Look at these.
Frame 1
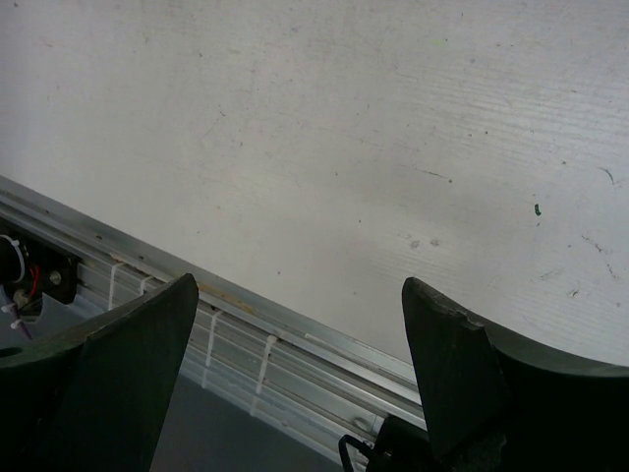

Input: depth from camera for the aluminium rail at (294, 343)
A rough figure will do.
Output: 38 centimetres
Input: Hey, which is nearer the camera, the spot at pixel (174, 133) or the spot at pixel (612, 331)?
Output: The spot at pixel (612, 331)
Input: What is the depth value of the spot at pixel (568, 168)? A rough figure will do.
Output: 25 centimetres
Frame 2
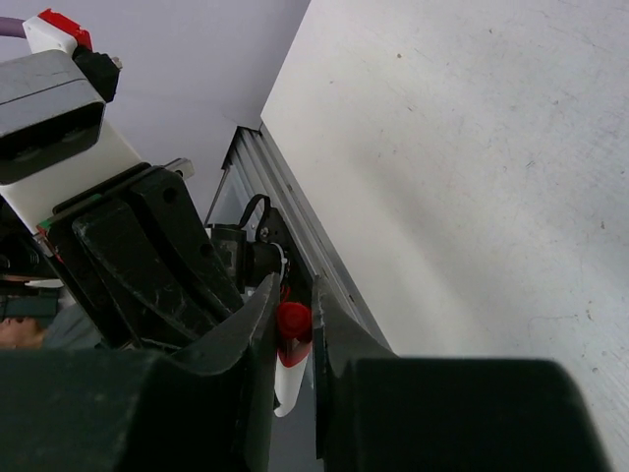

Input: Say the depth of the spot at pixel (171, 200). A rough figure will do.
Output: 18 centimetres
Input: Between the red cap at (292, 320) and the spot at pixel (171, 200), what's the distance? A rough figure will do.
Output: 10 centimetres
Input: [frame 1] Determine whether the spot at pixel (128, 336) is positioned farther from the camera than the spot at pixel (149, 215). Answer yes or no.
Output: No
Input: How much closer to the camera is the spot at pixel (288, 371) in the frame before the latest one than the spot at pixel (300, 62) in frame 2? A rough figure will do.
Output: 20 centimetres
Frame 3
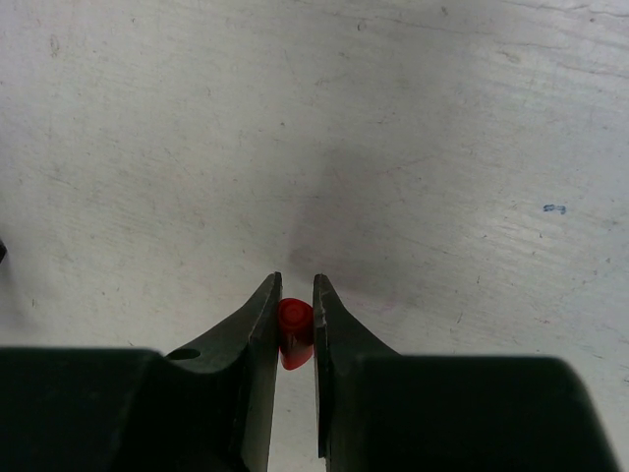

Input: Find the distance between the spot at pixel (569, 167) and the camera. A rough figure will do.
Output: 12 centimetres
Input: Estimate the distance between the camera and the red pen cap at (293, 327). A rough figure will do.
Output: 12 centimetres
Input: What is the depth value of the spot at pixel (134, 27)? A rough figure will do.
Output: 14 centimetres
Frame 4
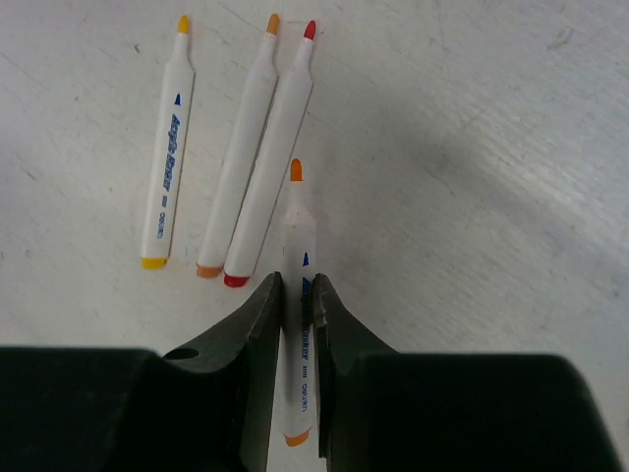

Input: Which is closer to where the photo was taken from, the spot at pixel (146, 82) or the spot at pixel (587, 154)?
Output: The spot at pixel (587, 154)
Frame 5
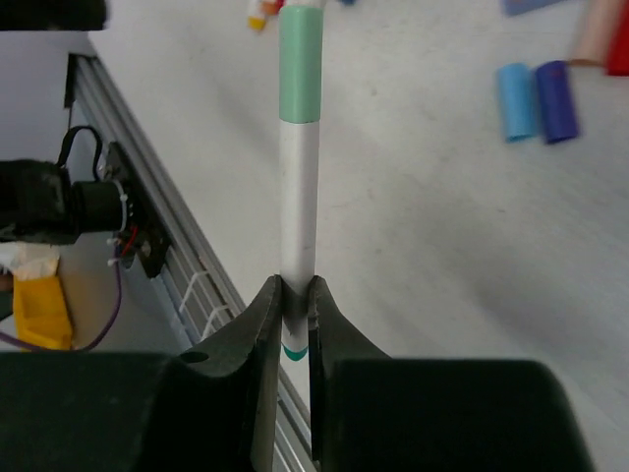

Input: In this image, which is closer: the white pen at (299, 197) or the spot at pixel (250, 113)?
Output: The white pen at (299, 197)
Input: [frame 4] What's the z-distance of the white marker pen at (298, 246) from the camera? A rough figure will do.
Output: 14 centimetres
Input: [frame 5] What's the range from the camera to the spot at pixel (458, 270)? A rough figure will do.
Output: 19 centimetres
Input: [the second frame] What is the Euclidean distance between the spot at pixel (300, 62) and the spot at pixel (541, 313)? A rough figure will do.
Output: 48 centimetres
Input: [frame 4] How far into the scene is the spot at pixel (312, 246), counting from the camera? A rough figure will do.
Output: 14 centimetres
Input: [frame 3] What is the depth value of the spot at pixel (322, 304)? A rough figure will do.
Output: 11 centimetres
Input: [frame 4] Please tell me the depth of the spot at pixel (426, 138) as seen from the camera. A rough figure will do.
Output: 14 centimetres
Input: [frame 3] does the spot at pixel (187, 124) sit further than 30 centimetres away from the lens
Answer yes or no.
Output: No
